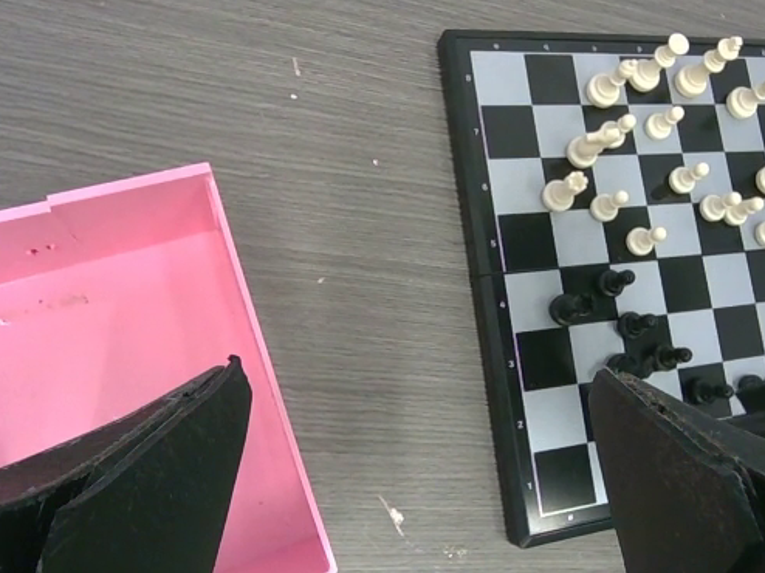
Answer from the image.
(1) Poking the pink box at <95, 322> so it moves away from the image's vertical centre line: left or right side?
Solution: right
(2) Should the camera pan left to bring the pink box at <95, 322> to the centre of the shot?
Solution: yes
